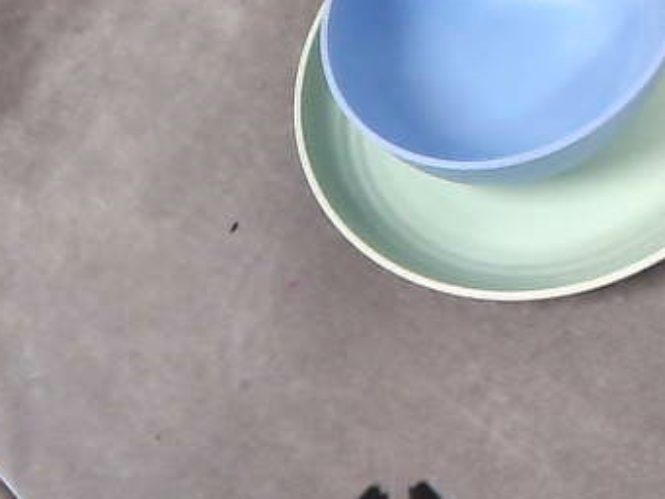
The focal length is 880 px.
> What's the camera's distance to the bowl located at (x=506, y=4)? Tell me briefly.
The bowl located at (x=506, y=4) sits 380 millimeters from the camera.
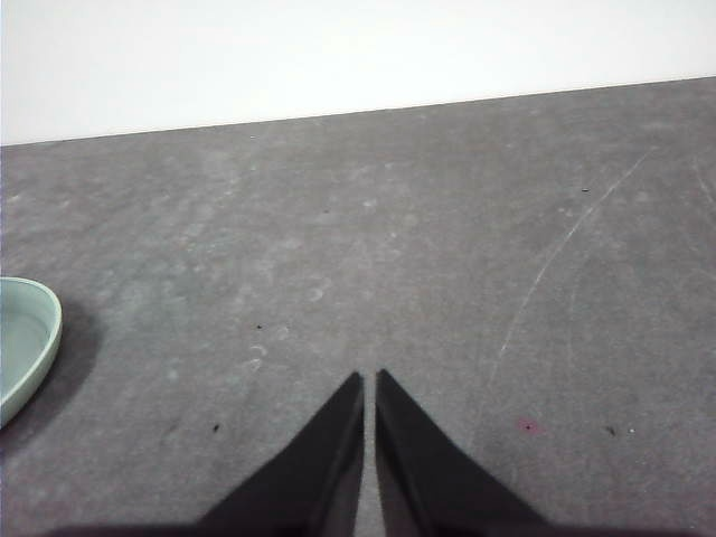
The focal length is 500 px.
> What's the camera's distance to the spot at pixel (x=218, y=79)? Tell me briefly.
The spot at pixel (x=218, y=79) sits 688 millimeters from the camera.
